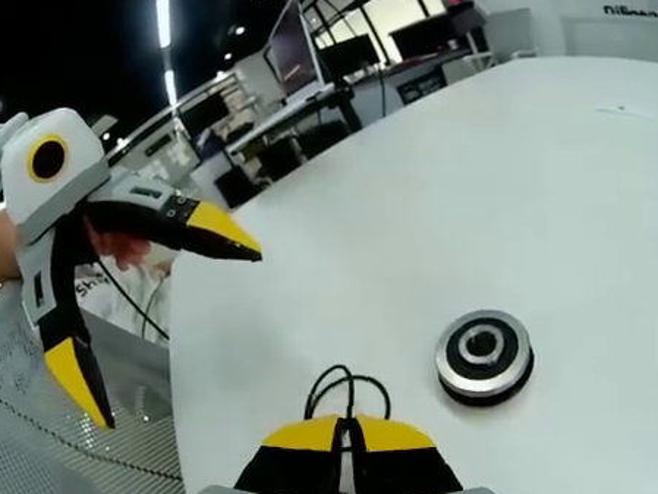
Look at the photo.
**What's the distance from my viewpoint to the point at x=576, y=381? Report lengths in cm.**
About 9 cm.

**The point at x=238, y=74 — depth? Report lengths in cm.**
About 390 cm.

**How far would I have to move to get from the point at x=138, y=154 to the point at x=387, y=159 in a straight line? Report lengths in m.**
About 4.70 m.

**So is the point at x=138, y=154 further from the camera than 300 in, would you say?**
No.

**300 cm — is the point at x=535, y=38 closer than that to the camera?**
Yes.

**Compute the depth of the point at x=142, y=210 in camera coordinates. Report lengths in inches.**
About 6 in.

